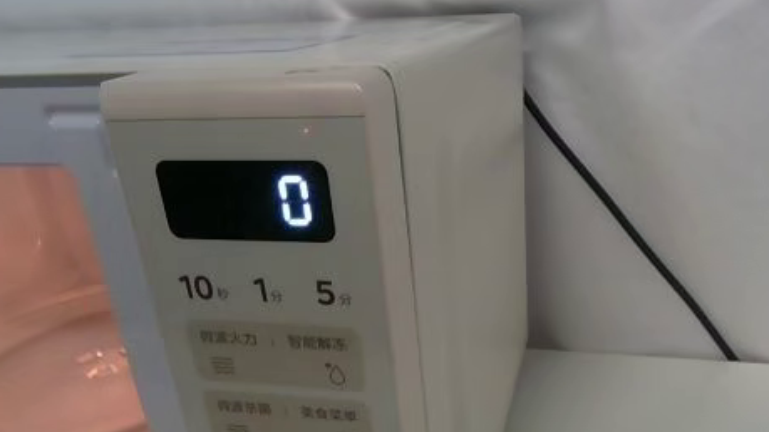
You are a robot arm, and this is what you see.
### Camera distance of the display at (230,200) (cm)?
Roughly 18.6 centimetres from the viewpoint.

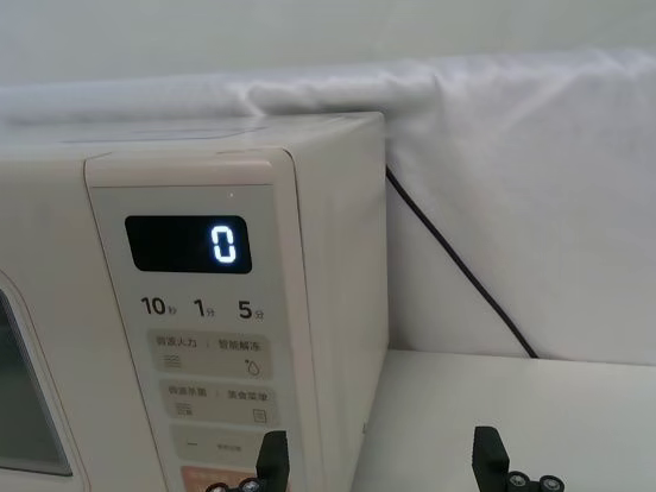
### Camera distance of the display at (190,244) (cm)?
Roughly 18.5 centimetres from the viewpoint.

